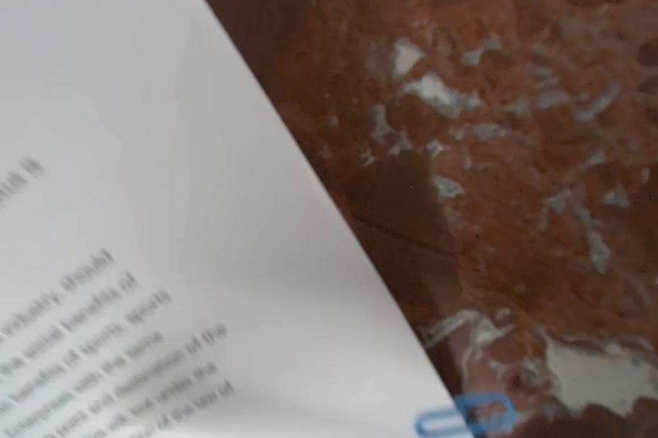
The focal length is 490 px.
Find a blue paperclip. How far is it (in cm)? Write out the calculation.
Pixel: (484, 424)
Opposite edges: (415, 419), (514, 411)
Size in pixels = √((514 − 415)² + (419 − 411)²) = 99 px
Real size ≈ 2.1 cm
Depth = focal length × real size / size in pixels = 490 × 2.1 / 99 = 10.4 cm
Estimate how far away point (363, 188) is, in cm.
10.5
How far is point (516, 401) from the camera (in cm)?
10.4
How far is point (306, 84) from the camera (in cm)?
10.4
